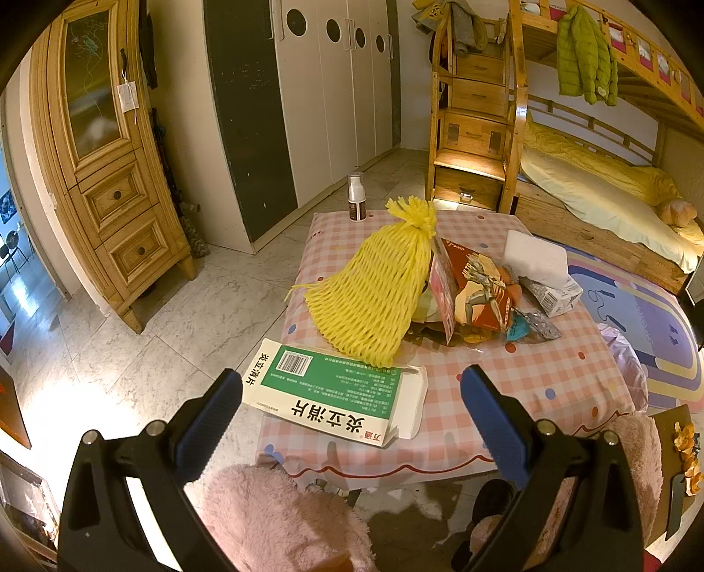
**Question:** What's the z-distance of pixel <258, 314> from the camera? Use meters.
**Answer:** 0.937 meters

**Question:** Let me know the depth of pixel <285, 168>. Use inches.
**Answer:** 47.0 inches

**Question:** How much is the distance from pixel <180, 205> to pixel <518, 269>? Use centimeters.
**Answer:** 140.0 centimeters

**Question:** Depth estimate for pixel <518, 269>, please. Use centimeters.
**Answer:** 31.2 centimeters

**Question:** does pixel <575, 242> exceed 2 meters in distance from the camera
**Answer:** no

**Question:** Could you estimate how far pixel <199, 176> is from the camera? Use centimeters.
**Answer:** 99.3 centimeters

